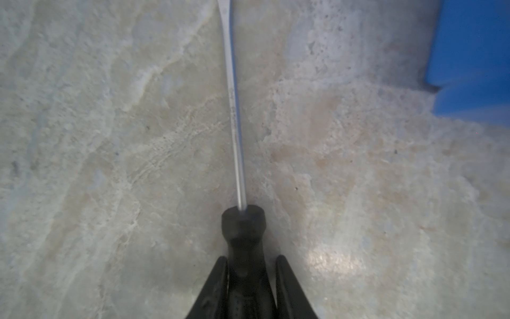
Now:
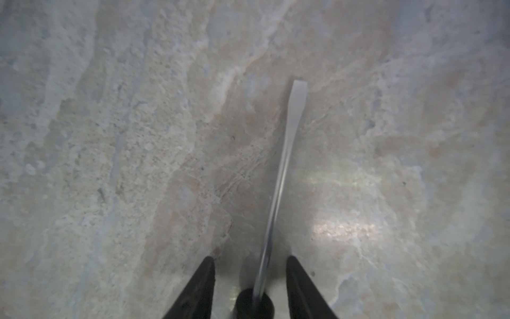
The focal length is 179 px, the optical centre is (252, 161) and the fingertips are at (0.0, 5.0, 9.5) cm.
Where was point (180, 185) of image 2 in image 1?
[94, 167]
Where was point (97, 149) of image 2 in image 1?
[18, 122]
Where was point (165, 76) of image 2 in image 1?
[92, 65]
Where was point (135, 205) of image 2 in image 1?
[47, 183]
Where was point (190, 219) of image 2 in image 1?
[100, 203]
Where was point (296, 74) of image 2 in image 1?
[205, 79]
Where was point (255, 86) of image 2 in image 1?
[170, 85]
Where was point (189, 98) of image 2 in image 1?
[111, 87]
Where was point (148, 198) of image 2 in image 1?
[61, 176]
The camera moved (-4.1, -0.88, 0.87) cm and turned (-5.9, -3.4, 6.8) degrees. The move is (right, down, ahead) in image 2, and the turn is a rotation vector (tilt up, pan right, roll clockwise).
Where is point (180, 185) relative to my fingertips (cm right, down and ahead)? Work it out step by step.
Same point in image 1: (94, 167)
Lens distortion: small
Without the rotation = (94, 167) rotated by (5.9, 3.4, -6.8) degrees = (113, 166)
Disparity in x = 113 - 180 = -67 px
Pixels from centre = 113 - 252 = -139 px
Depth = (focal length × move right - pixels from centre × move ahead) / disparity = (179 × (-4.1) - (-139) × 0.87) / (-67) = (-733.9 - (-120.93)) / (-67) = -612.97 / (-67) = 9.1 cm
Right of the camera = (x - centre x) × depth / focal length = (180 - 252) × 9.1 / 179 = -3.7 cm
Down from the camera = (y - centre y) × depth / focal length = (185 - 161) × 9.1 / 179 = 1.2 cm
From the fingertips = (right, down, depth) - fingertips = (-3.7, 1.2, 9.1) - (0.0, 5.0, 9.5) = (-3.7, -3.8, -0.4) cm
Would closing now pinch that exact spot? no
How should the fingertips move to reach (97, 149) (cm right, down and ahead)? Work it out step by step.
Same point in image 1: (18, 122)
Lens distortion: small
Without the rotation = (18, 122) rotated by (5.9, 3.4, -6.8) degrees = (37, 132)
Disparity in x = 37 - 97 = -60 px
Pixels from centre = 37 - 252 = -215 px
Depth = (focal length × move right - pixels from centre × move ahead) / disparity = (179 × (-4.1) - (-215) × 0.87) / (-60) = (-733.9 - (-187.05)) / (-60) = -546.85 / (-60) = 9.1 cm
Right of the camera = (x - centre x) × depth / focal length = (97 - 252) × 9.1 / 179 = -7.9 cm
Down from the camera = (y - centre y) × depth / focal length = (149 - 161) × 9.1 / 179 = -0.6 cm
From the fingertips = (right, down, depth) - fingertips = (-7.9, -0.6, 9.1) - (0.0, 5.0, 9.5) = (-7.9, -5.6, -0.4) cm
Would closing now pinch that exact spot? no
